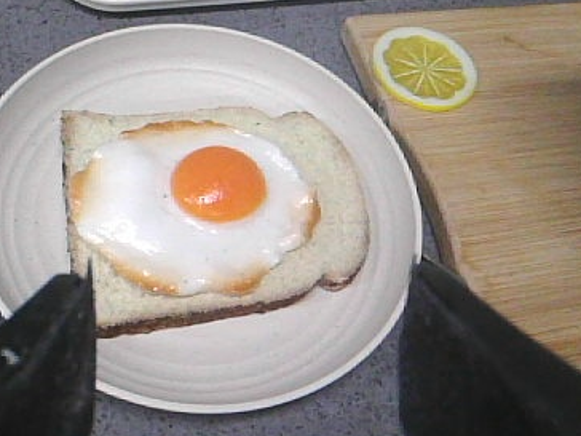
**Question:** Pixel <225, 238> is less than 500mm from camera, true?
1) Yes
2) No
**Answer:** 1

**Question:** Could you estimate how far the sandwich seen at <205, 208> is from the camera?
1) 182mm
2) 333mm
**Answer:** 2

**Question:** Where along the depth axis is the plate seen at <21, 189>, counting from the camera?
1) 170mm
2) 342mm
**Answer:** 2

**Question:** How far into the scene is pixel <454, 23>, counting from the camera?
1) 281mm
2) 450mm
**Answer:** 2

